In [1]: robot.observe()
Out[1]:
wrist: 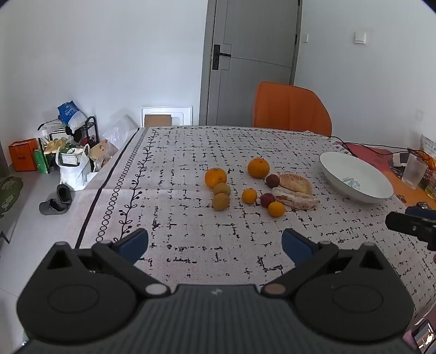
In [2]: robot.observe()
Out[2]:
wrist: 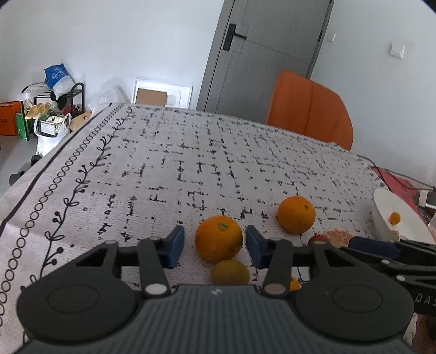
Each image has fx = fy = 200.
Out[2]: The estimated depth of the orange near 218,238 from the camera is 6 inches.
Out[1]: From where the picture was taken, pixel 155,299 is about 2 inches away.
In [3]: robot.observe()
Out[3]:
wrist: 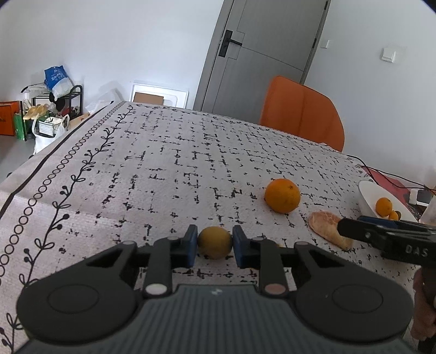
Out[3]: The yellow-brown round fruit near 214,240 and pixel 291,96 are 30 inches apart.
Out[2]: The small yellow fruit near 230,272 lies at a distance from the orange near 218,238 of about 1 inch.
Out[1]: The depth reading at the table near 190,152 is 18 inches.
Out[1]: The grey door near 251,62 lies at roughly 62 inches from the camera.
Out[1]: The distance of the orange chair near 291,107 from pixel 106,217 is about 38 inches.
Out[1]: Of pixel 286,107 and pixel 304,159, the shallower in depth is pixel 304,159.
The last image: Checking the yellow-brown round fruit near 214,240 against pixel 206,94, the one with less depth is the yellow-brown round fruit near 214,240.
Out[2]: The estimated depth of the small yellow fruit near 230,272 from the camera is 5 inches.
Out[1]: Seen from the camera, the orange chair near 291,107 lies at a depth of 37 inches.
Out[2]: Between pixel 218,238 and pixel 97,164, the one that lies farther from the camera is pixel 97,164.
